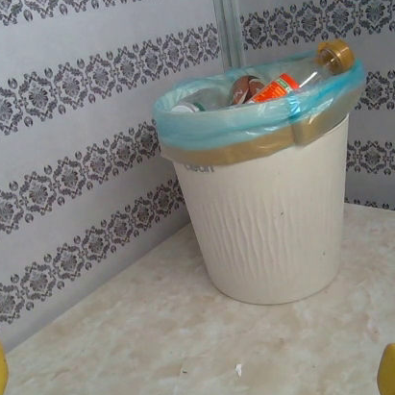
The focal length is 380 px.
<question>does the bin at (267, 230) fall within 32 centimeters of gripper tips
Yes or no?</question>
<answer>No</answer>
